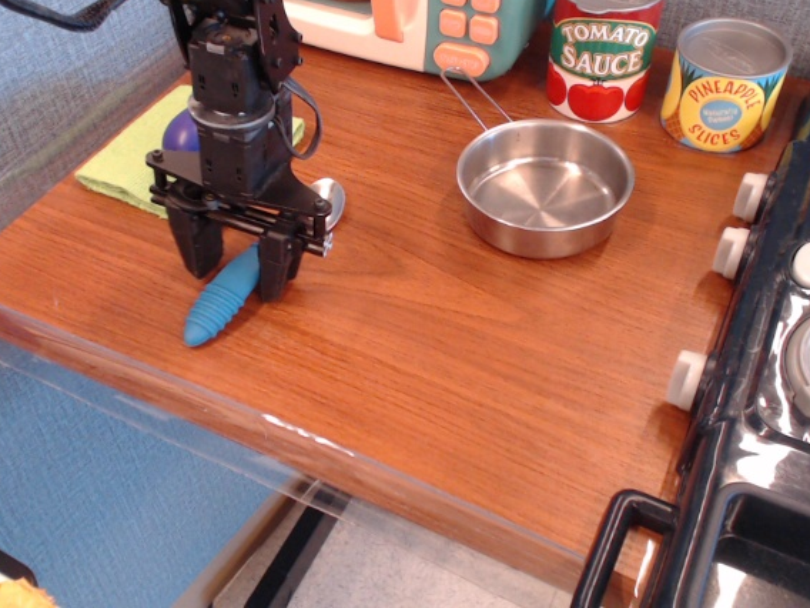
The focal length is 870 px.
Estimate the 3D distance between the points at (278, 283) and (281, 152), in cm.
6.8
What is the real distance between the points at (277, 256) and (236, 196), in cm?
3.6
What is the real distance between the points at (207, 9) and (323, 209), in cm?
11.0
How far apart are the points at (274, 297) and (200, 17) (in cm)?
14.7
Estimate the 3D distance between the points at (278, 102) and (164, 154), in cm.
7.2
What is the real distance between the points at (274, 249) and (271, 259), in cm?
0.8
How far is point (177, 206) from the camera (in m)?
0.443
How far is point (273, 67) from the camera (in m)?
0.386
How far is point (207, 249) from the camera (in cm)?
47.6
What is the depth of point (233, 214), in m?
0.445
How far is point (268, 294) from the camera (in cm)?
46.0
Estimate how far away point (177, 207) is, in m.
0.443
